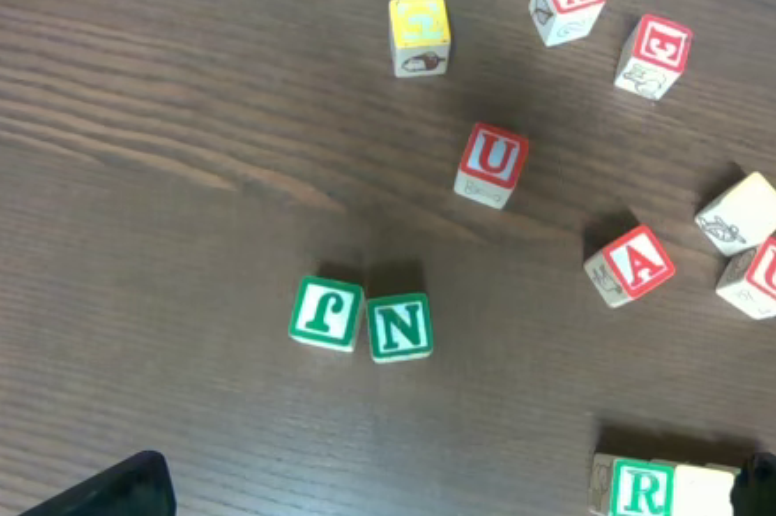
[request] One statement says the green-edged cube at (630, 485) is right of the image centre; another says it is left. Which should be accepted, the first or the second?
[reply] the first
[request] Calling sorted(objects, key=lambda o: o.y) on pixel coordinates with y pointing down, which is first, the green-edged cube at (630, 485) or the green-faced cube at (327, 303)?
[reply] the green-faced cube
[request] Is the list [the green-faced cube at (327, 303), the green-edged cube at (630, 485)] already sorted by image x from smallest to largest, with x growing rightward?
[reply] yes
